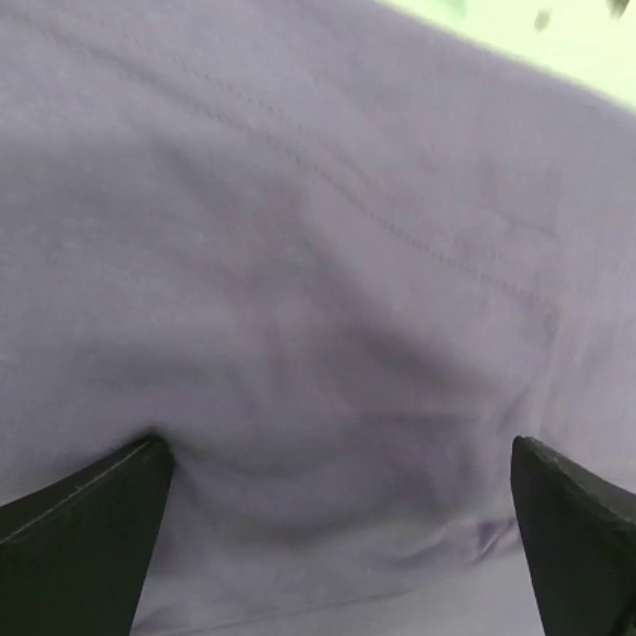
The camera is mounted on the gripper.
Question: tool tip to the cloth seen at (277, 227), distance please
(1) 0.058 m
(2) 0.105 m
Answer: 1

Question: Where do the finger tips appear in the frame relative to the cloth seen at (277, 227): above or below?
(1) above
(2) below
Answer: 2

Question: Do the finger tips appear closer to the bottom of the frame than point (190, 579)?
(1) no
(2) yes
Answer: 1

